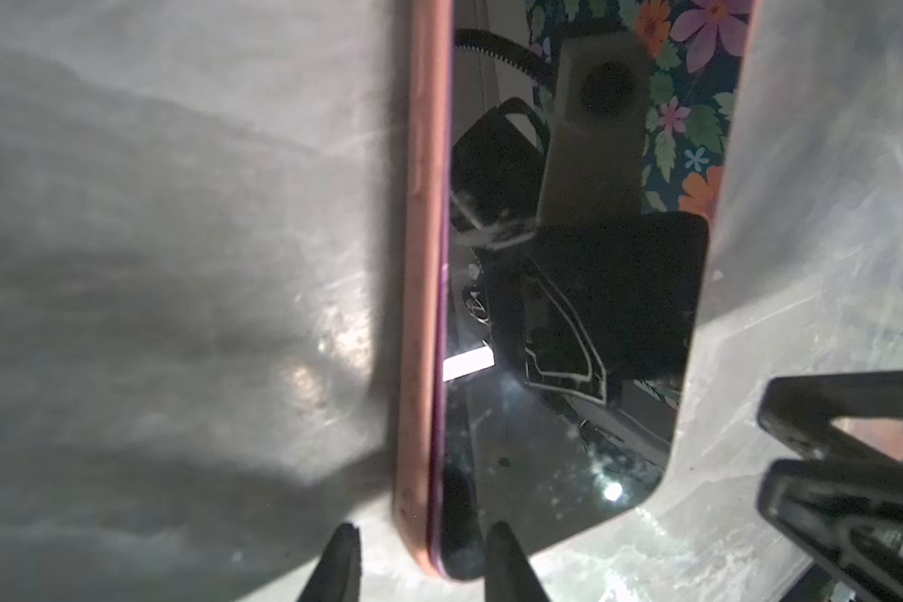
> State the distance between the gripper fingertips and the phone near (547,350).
Estimated at 1.9 inches.
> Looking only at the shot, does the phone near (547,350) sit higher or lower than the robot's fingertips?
The phone near (547,350) is higher in the shot.
